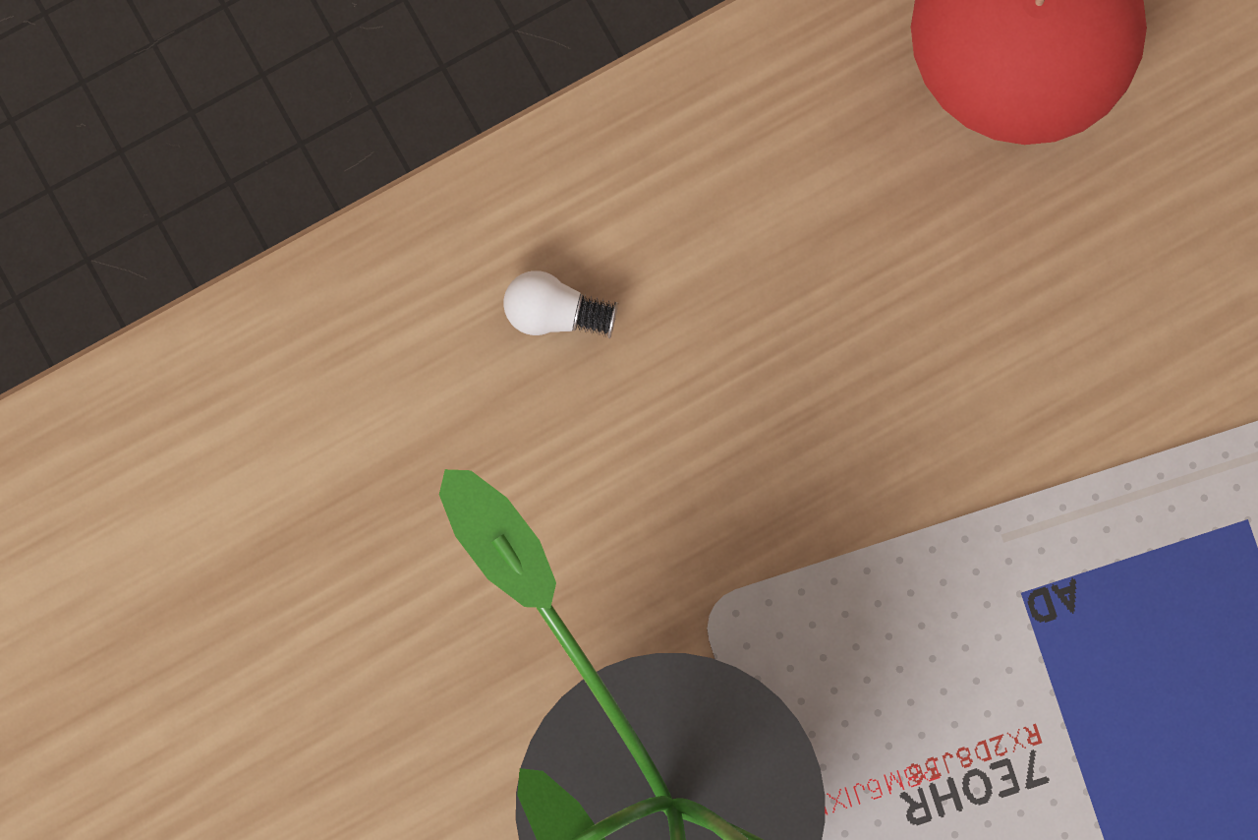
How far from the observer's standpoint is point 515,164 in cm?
127.8

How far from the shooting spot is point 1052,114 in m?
1.231

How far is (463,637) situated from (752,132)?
7.12 inches

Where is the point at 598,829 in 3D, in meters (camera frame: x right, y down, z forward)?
(-0.008, 0.102, 1.022)

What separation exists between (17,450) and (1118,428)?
0.339m

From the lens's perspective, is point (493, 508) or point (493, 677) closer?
point (493, 508)

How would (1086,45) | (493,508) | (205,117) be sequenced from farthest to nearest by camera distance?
(205,117), (1086,45), (493,508)

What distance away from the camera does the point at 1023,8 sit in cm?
121.9

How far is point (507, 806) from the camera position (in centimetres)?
125.1

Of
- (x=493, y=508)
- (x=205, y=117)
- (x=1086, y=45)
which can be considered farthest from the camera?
(x=205, y=117)

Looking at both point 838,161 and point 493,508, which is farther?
point 838,161

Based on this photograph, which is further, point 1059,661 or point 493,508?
point 1059,661

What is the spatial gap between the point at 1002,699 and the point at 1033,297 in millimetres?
125

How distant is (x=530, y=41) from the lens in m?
2.111

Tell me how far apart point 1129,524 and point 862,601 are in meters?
0.086

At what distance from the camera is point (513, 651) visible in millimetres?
1258

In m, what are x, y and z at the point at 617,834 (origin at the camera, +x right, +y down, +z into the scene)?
(-0.003, 0.118, 1.170)

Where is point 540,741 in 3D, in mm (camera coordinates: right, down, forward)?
(-25, 91, 1173)

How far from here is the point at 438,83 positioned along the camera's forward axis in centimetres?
210.8

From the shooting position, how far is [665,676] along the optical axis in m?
1.176

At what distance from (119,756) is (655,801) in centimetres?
24.8

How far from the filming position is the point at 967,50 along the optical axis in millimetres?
1225
